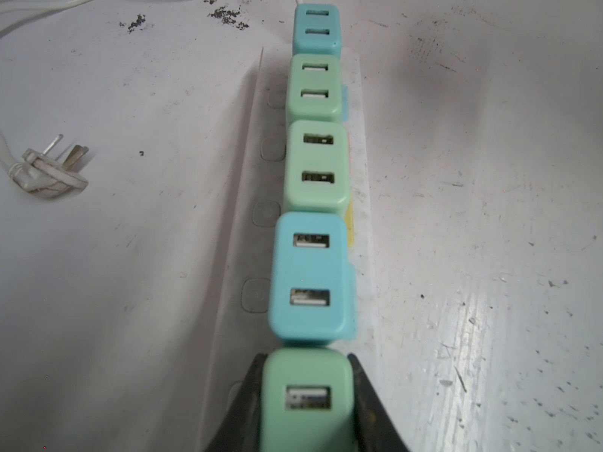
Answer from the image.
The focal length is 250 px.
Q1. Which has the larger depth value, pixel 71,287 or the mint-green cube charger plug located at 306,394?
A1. pixel 71,287

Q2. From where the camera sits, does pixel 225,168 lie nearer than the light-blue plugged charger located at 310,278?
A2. no

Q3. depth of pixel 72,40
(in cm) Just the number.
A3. 24.4

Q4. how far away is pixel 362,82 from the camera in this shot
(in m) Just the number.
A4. 0.229

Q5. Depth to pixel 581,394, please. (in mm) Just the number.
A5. 136

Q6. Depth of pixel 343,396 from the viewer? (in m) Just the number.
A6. 0.070

